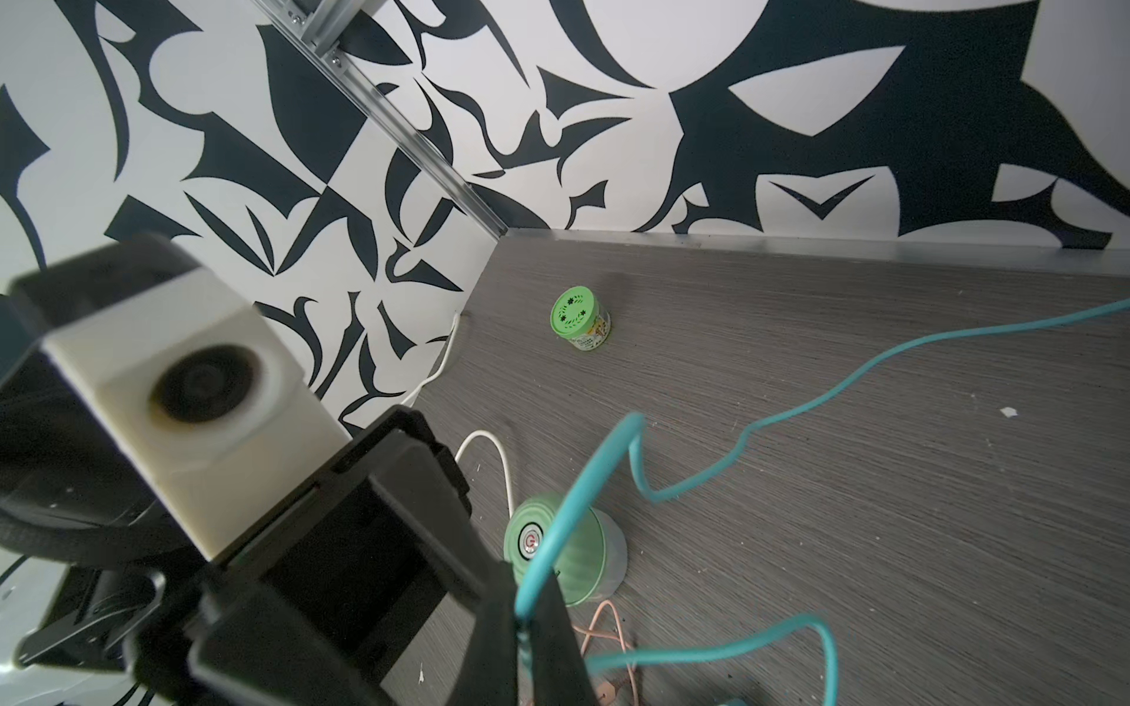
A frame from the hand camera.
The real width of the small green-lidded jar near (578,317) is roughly 8cm.
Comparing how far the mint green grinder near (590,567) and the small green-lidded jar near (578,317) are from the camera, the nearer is the mint green grinder.
